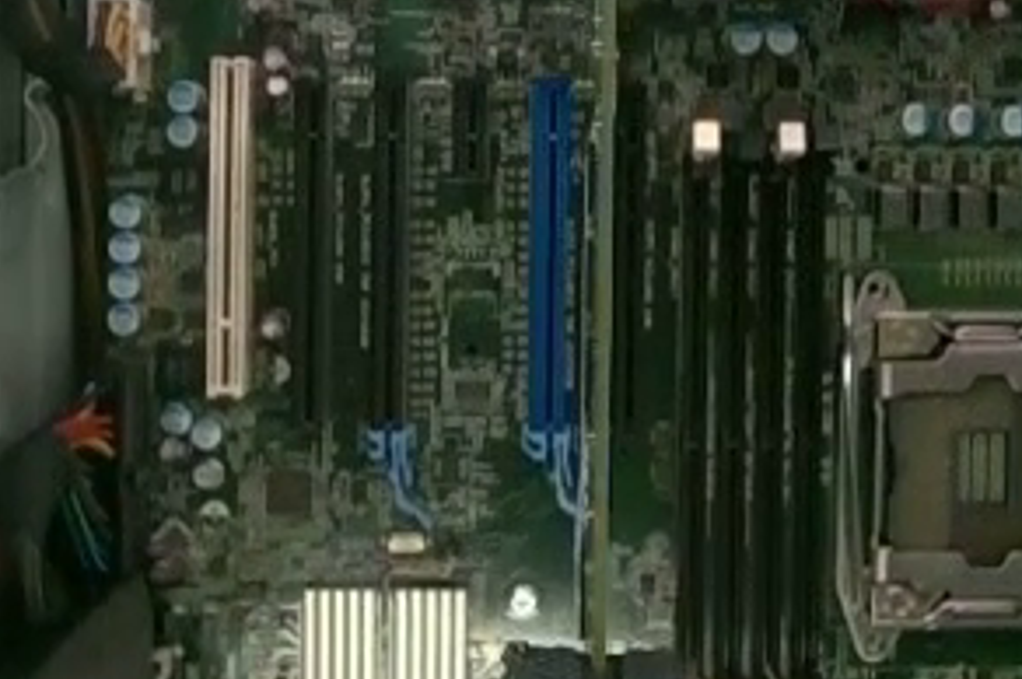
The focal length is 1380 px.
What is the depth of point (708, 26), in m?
0.365
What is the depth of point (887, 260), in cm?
36.6
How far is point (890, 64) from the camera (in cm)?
36.7
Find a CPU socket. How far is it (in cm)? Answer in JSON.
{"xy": [985, 505], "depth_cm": 36.3}
